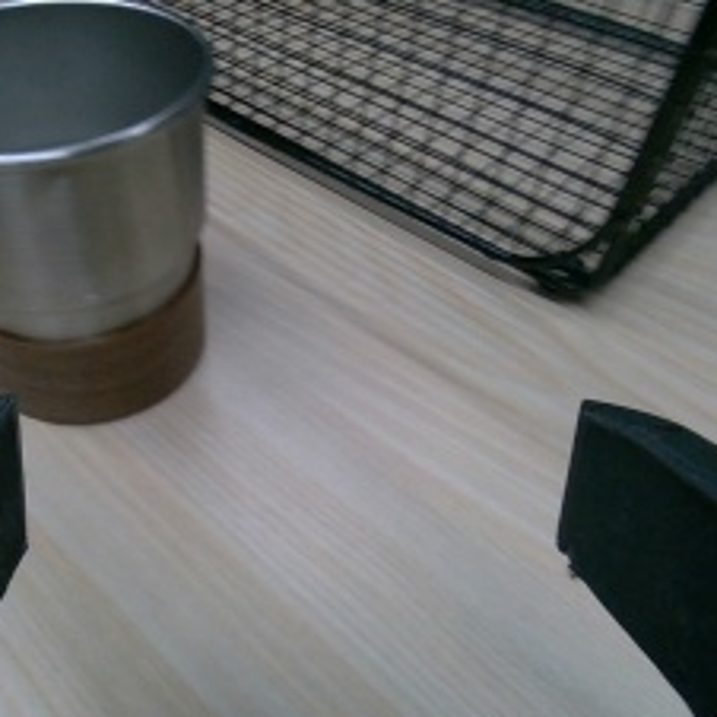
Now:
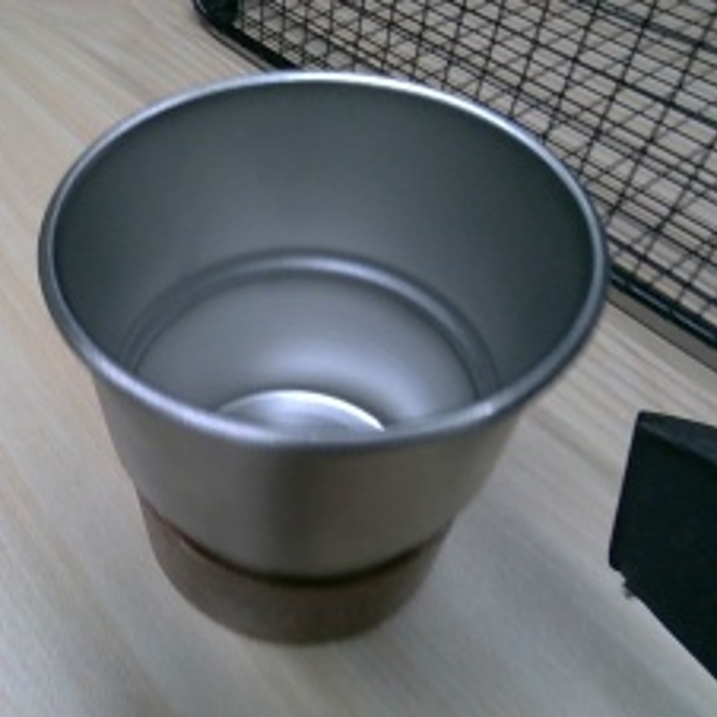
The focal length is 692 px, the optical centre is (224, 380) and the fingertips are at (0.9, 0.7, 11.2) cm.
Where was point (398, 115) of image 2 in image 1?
[102, 24]
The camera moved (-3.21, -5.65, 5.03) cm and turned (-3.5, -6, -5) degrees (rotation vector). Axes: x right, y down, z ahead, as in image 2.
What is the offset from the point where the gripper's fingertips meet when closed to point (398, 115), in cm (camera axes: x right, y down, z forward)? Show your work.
Match in image 1: (102, 24)
Lens distortion: small
Without the rotation = (102, 24) rotated by (3.5, 6, 5) degrees = (207, -33)
Disparity in x = 207 − 398 = -191 px
Pixels from centre = 207 − 224 = -17 px
Depth = (focal length × move right − pixels from centre × move ahead) ÷ disparity = (692 × (-3.21) − (-17) × 5.03) ÷ (-191) = (-2221.32 − (-85.51)) ÷ (-191) = -2135.81 ÷ (-191) = 11.2 cm
Right of the camera = (x − centre x) × depth ÷ focal length = (398 − 224) × 11.2 ÷ 692 = 2.8 cm
Down from the camera = (y − centre y) × depth ÷ focal length = (115 − 380) × 11.2 ÷ 692 = -4.3 cm
Offset = (right, down, depth) − fingertips = (2.8, -4.3, 11.2) − (0.9, 0.7, 11.2) = (1.9, -5.0, 0.0) cm
Between the fingers? no
